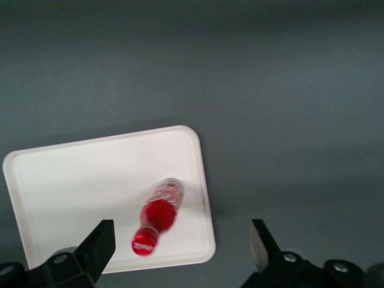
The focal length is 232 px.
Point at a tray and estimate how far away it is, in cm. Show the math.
Pixel: (77, 185)
Edge pixels: (16, 221), (207, 191)
Apparent size = sqrt((207 - 16)^2 + (221 - 191)^2) = 193 px
Real size ≈ 35.5 cm
Depth = focal length * real size / apparent size = 232 * 35.5 / 193 = 42.7 cm
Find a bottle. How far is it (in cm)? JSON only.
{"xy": [157, 214], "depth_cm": 29.1}
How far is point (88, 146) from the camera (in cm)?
40.6
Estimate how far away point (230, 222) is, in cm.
42.0
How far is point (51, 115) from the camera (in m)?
0.404
